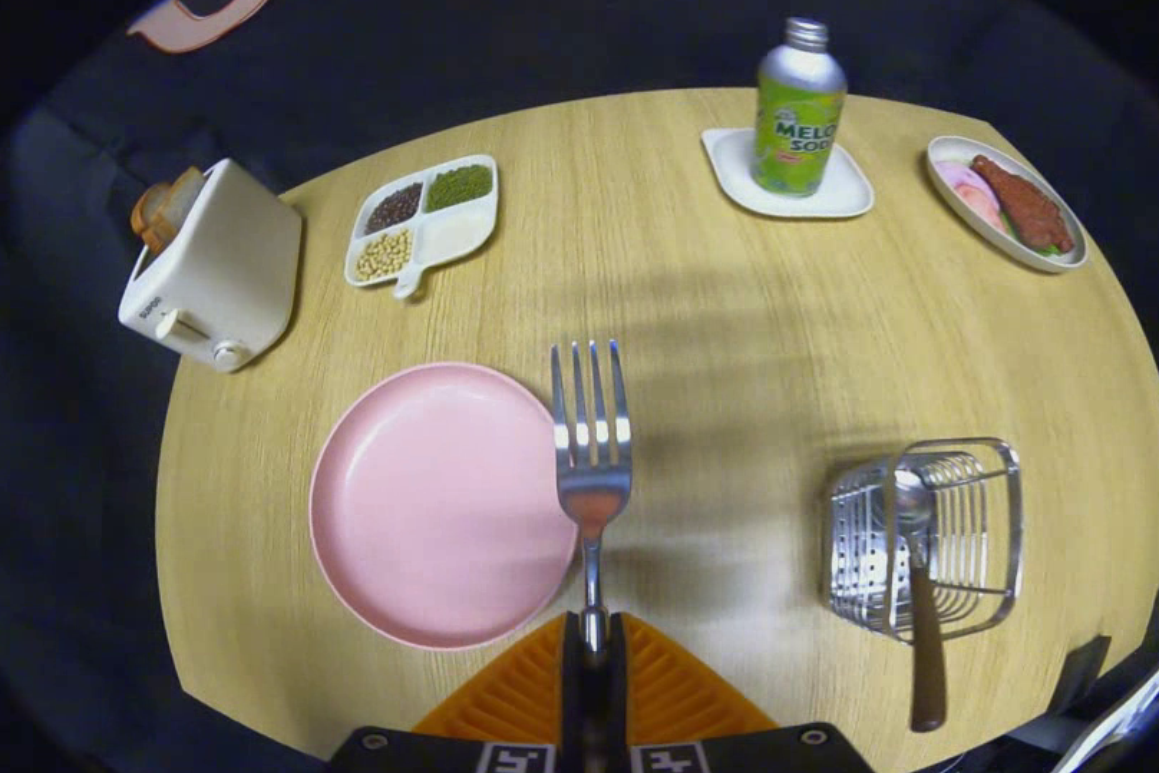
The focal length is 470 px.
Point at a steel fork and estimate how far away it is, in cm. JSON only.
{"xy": [606, 478], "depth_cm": 14.5}
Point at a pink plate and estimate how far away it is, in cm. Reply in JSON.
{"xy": [441, 528], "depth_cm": 29.5}
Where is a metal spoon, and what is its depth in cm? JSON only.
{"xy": [911, 492], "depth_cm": 23.0}
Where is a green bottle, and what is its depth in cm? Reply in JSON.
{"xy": [785, 134], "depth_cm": 25.3}
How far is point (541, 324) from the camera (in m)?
0.332
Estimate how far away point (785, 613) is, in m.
0.243
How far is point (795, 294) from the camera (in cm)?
30.0
